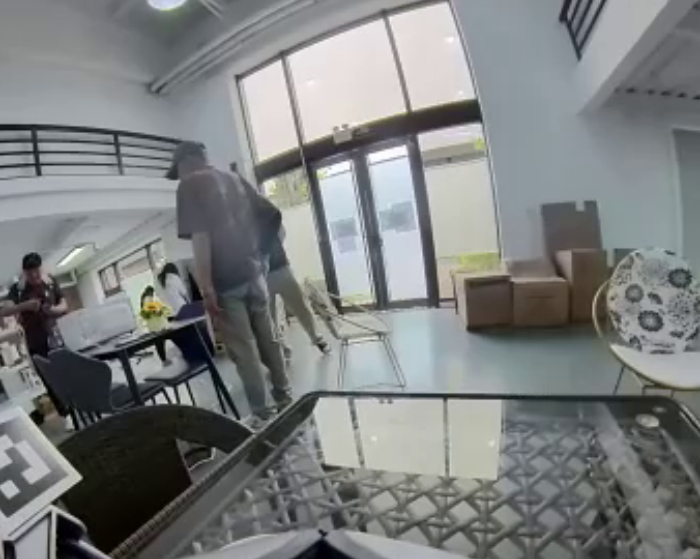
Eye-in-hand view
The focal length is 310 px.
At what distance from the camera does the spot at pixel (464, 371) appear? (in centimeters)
193

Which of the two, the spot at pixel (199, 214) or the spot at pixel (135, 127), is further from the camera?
spot at pixel (135, 127)

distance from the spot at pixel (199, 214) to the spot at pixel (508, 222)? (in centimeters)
304

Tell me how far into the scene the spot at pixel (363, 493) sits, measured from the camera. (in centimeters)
27

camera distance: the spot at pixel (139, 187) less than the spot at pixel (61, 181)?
no

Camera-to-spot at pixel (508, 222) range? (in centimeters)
329

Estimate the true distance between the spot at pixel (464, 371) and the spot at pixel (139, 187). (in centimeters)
415

